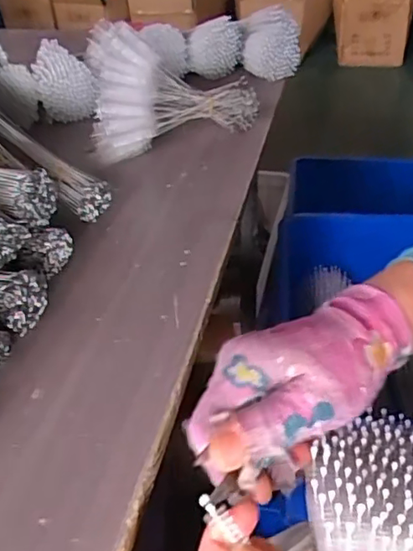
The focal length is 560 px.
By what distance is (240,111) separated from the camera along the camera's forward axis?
71.2cm

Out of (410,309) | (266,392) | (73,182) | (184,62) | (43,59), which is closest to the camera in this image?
(266,392)

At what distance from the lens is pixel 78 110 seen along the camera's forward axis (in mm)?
796

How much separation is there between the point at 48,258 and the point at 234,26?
0.550 m

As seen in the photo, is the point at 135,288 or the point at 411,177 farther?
the point at 411,177

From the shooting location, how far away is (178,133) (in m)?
0.699

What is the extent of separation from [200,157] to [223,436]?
47.8 centimetres

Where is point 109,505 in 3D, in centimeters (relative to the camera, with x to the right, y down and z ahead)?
(-5.9, 14.0, 34.8)

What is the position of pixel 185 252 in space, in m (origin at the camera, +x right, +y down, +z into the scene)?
(-0.020, -0.022, 0.537)

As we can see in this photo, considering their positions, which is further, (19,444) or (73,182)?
(73,182)

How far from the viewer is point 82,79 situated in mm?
777

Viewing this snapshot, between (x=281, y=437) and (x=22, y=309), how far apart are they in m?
0.270

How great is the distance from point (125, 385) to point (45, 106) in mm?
502

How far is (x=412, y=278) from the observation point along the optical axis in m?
0.305

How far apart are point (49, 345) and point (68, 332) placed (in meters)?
0.018

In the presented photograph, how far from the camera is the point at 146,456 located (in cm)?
37.2

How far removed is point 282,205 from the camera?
143.8 cm

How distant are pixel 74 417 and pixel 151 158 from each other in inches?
14.23

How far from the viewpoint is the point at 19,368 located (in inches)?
17.15

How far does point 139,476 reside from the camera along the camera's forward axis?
0.362m

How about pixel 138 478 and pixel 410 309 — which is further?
pixel 138 478

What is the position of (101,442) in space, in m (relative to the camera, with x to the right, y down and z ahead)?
(-0.070, 0.112, 0.383)

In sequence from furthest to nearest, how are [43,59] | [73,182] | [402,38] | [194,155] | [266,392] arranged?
[402,38]
[43,59]
[194,155]
[73,182]
[266,392]
